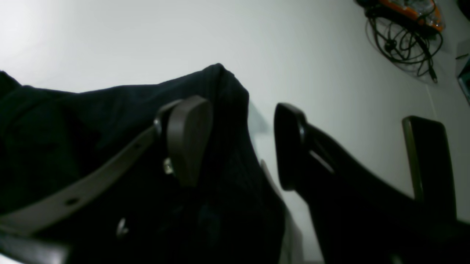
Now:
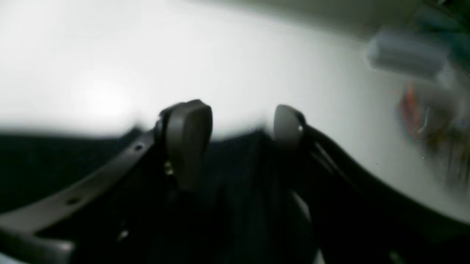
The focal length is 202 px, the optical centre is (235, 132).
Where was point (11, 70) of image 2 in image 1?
out of view
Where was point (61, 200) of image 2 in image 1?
on the gripper
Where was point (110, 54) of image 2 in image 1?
out of view
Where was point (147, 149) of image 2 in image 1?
on the gripper
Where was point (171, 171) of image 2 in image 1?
on the gripper
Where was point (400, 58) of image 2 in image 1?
out of view
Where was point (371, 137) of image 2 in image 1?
[320, 14]
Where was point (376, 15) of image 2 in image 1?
out of view
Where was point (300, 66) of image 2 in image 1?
out of view
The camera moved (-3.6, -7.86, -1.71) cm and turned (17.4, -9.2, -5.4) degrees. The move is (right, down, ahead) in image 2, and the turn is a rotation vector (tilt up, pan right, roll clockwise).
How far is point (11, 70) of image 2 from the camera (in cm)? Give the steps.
Same point in image 1: out of view, so can't triangulate
Depth by eye ~ 29.9 cm
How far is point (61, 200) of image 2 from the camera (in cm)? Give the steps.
Same point in image 1: it moves with the camera, so can't triangulate
Depth by eye ~ 5.3 cm
